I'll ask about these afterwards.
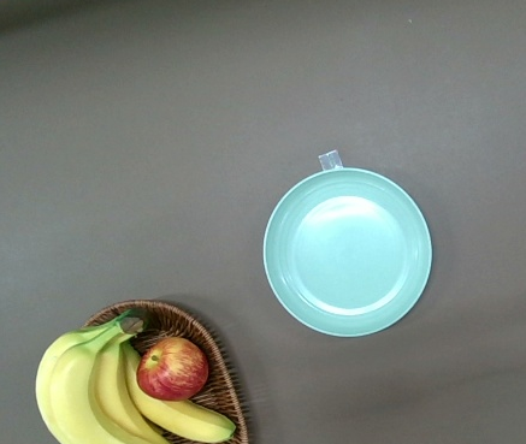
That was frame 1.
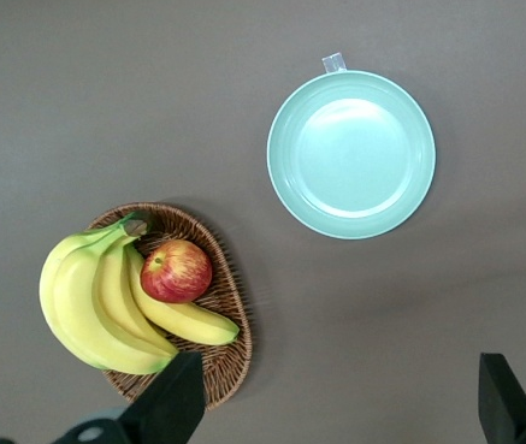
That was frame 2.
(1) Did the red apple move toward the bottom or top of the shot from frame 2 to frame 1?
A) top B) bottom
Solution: B)
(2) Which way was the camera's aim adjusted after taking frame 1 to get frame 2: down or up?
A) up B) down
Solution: B)
